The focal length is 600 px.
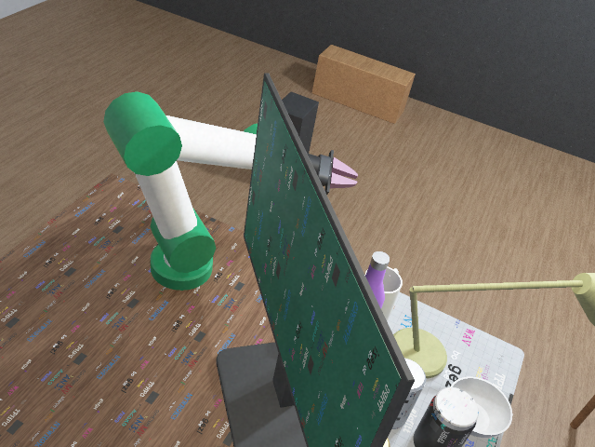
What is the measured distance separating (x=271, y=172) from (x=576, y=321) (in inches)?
85.43

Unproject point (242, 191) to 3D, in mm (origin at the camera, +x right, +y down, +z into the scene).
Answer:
(-272, -157, 2959)

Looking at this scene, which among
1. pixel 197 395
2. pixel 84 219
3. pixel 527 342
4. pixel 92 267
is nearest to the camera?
pixel 197 395

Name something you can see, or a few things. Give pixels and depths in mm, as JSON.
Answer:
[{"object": "jar", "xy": [447, 420], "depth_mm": 936}, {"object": "monitor", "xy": [308, 314], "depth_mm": 817}, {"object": "bowl", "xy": [488, 406], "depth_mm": 1101}]

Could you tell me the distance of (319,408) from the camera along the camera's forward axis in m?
0.799

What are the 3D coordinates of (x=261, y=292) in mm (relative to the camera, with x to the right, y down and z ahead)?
(-63, 122, 1064)

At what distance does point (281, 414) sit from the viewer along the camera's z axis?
40.35 inches

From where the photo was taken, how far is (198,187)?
292.9 centimetres

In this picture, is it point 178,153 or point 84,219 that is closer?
point 178,153

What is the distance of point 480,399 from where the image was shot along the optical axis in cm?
111.0

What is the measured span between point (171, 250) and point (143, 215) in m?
0.258

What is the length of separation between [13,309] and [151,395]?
0.318 meters

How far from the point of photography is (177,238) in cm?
113.3

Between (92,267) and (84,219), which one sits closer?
(92,267)

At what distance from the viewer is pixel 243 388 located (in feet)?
3.449

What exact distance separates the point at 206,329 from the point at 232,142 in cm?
35.8

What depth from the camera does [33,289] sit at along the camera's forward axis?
3.792ft

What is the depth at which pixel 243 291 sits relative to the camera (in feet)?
4.046
